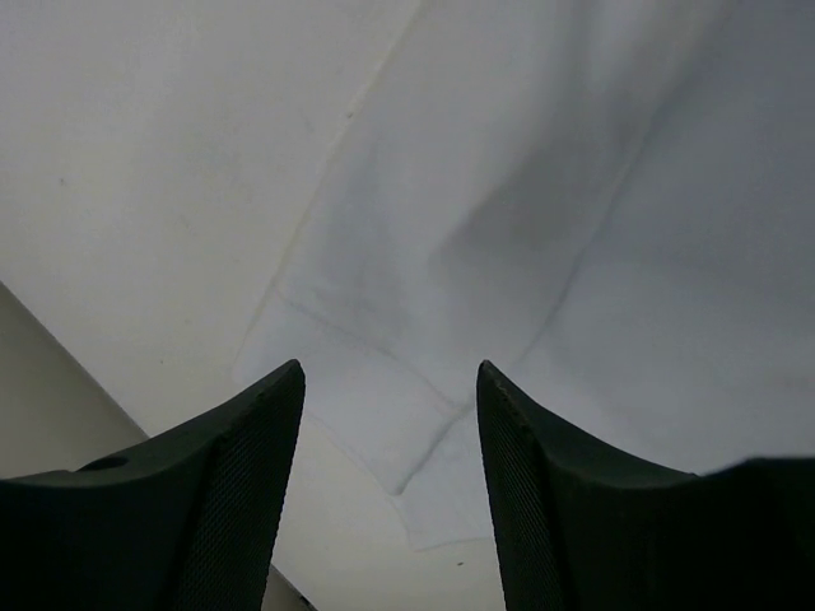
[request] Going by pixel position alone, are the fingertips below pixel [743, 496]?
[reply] No.
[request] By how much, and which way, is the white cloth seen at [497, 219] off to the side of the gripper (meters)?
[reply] Around 0.042 m right.
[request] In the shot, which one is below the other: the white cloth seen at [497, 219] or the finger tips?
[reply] In the shot, the finger tips are below the white cloth seen at [497, 219].
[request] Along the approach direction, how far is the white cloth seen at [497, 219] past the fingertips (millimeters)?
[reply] About 75 mm, forward only.
